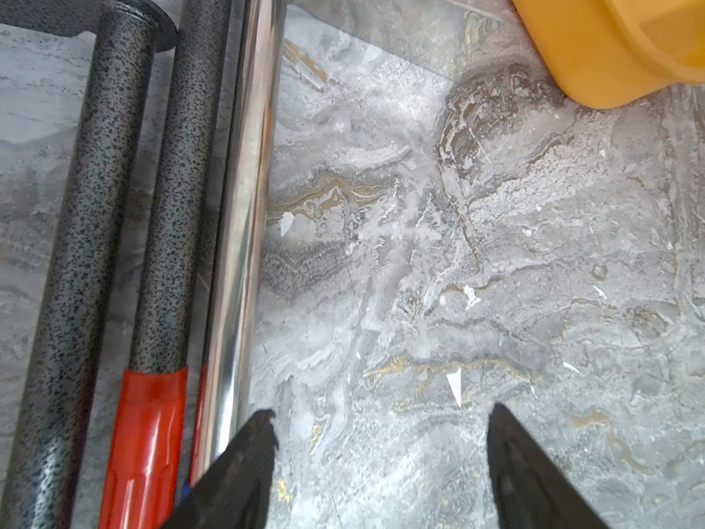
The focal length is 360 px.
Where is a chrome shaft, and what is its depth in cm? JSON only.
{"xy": [226, 369], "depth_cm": 15.2}
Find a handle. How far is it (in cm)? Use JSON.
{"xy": [138, 499], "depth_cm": 13.6}
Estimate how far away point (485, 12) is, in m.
0.251
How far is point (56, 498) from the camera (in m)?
0.131
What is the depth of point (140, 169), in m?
0.179
